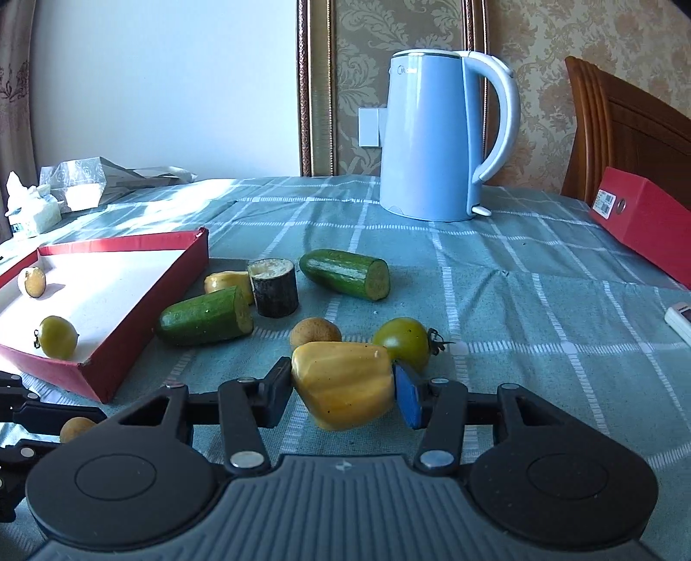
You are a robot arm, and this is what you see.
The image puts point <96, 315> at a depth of 23.0 cm.
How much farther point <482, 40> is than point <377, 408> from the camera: 38.1 cm.
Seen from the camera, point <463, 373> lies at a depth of 18.4 cm.
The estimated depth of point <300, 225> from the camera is 39.6 cm.
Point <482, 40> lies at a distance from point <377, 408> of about 75.6 cm.
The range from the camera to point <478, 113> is 34.5 cm.
